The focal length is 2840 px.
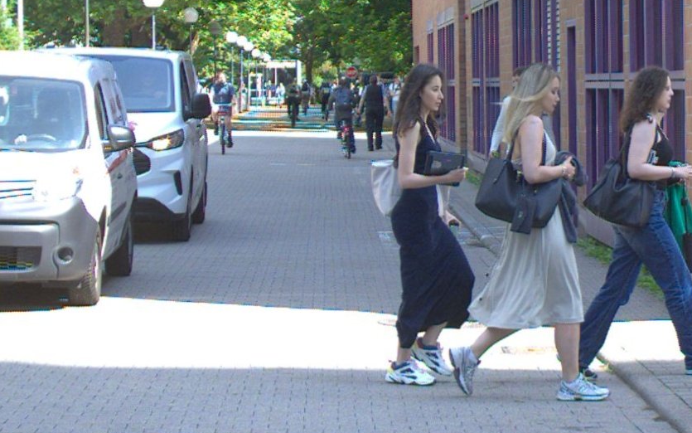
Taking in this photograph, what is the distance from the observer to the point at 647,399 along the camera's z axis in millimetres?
14305

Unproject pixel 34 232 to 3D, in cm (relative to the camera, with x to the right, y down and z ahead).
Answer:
(-210, 11, 1918)

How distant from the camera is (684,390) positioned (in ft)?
47.2

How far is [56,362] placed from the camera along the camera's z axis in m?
15.8

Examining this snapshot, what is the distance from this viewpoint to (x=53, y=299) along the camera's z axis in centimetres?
2007

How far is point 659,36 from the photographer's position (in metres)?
23.7

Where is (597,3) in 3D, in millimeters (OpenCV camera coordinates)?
(2597, -2181, 29226)

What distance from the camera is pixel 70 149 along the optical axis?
20000 mm

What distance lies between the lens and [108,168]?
774 inches

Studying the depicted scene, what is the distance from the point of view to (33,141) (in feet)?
70.8

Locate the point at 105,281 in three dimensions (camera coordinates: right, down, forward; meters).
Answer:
(-1.66, 0.45, 19.73)

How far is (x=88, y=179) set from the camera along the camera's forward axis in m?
19.5
